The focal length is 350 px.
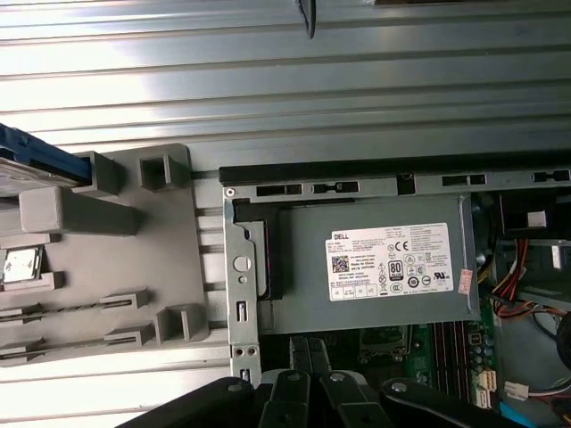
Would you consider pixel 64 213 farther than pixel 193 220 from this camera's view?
No

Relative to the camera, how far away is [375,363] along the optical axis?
1.141 feet

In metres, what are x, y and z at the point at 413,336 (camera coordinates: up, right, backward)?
(-0.119, 0.129, -0.354)

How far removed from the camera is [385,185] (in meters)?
0.210

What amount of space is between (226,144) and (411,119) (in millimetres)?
203

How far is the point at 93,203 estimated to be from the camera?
27.8 cm

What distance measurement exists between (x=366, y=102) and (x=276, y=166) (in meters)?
0.219

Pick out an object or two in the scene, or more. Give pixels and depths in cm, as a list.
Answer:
- blue-railed grey metal disk (41, 160): 26.6 cm

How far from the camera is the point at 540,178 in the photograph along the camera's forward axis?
213 millimetres

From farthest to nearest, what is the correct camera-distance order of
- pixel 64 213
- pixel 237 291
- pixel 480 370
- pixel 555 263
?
pixel 555 263, pixel 480 370, pixel 64 213, pixel 237 291

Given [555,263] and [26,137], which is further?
[555,263]

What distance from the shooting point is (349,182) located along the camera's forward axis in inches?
8.25

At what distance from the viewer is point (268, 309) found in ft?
0.699

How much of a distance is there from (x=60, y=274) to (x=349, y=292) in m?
0.303

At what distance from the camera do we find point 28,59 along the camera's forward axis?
0.378m

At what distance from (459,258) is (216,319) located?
24.8 centimetres

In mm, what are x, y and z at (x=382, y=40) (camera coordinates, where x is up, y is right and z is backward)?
(197, 107, -386)

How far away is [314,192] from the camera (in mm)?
208
